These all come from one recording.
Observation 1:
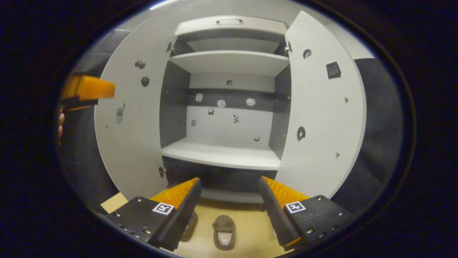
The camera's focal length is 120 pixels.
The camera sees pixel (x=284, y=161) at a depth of 359 mm.
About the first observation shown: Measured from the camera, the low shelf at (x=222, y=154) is 494 mm away.
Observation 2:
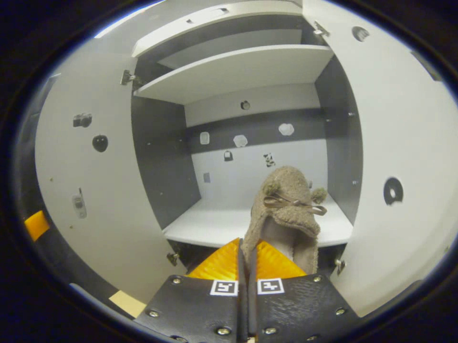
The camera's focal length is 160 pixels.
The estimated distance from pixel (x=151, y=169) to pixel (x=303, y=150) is 479 mm.
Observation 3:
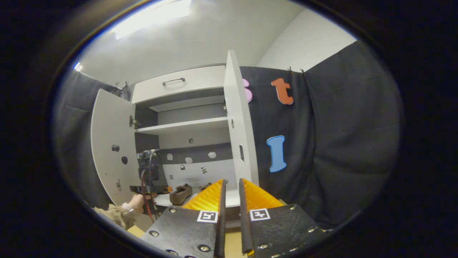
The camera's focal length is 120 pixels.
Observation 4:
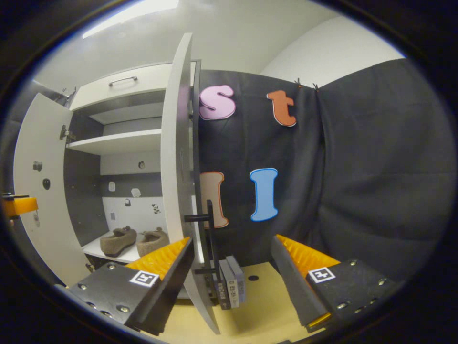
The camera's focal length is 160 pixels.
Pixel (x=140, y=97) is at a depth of 415 mm.
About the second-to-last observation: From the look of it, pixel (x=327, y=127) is 703 mm from the camera.
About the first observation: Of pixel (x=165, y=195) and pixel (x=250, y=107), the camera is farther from pixel (x=250, y=107).
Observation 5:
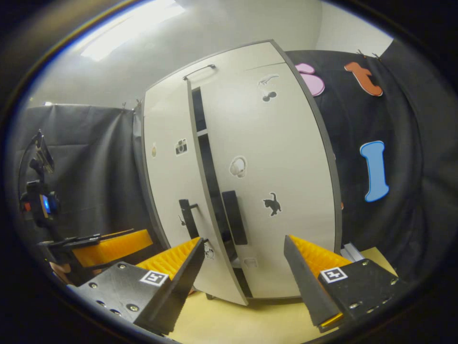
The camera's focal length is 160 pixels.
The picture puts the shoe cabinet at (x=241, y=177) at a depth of 354 mm.
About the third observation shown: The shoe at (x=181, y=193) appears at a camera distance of 477 mm.
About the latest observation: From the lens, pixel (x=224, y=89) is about 373 mm away.
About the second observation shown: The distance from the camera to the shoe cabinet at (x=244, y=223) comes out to 404 mm.
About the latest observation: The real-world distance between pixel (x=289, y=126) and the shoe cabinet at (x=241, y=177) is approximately 168 mm.
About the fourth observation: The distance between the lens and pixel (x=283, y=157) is 789 mm.
